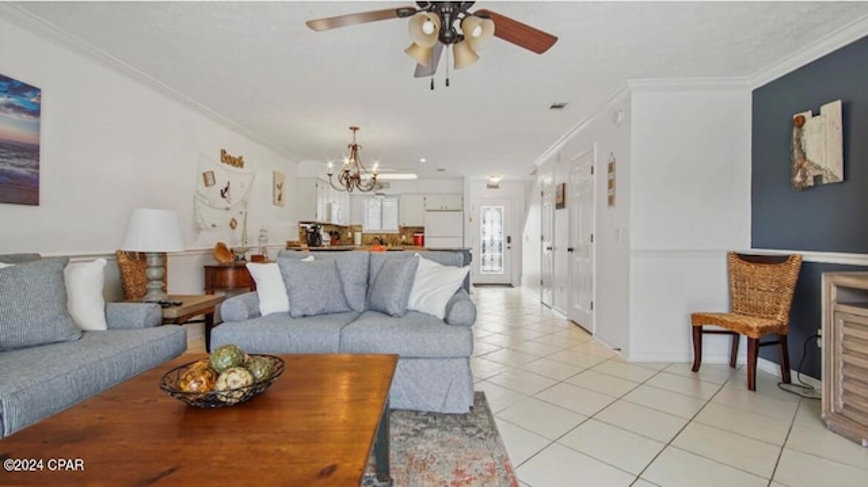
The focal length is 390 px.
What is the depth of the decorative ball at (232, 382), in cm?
124.2
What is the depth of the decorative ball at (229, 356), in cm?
133.6
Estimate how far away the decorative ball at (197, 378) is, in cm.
124.7
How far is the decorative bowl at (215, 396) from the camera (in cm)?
122.3
